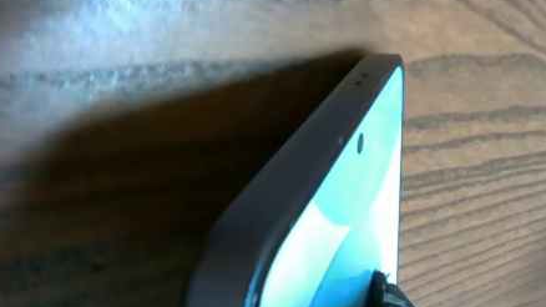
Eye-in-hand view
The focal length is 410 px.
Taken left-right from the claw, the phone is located 3 millimeters to the left.
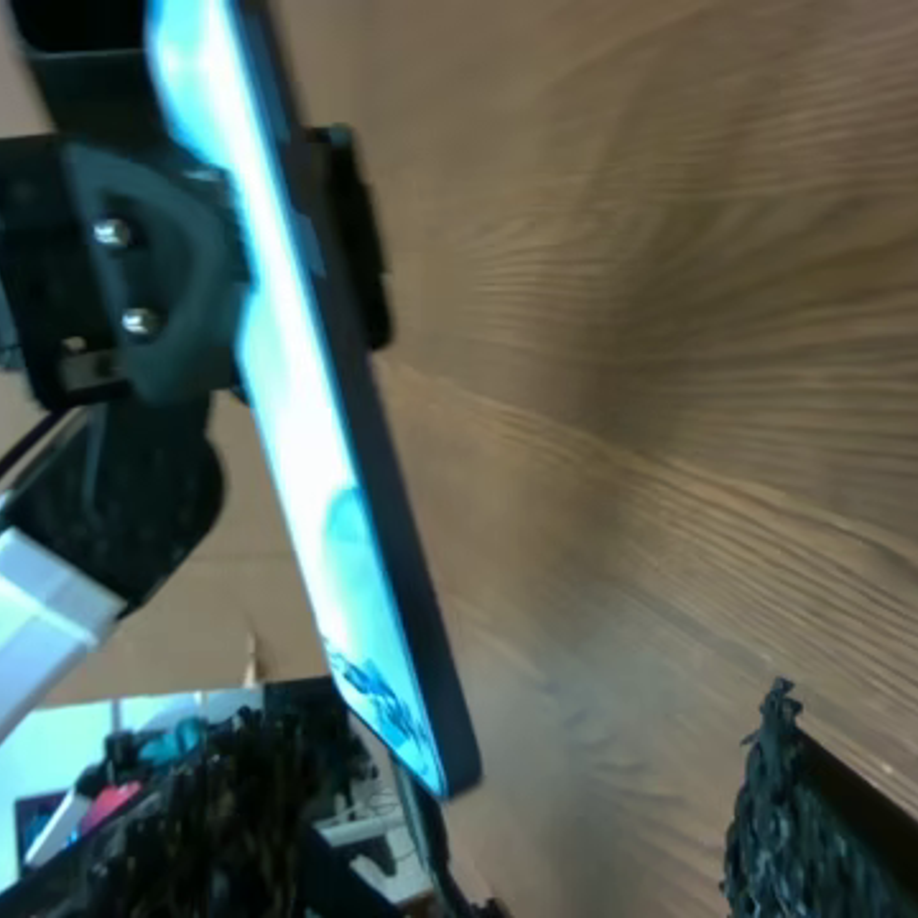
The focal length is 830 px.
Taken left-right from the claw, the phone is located 49 millimeters to the left.
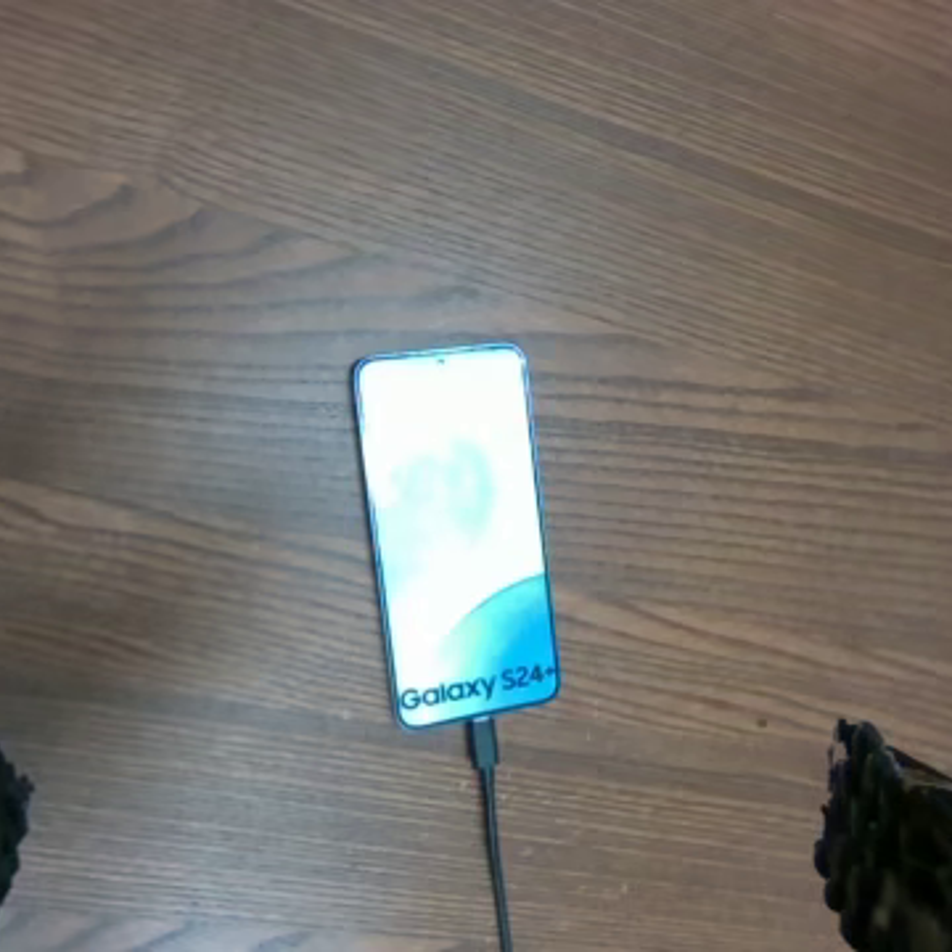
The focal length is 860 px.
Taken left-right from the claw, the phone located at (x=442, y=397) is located 5 millimeters to the right.
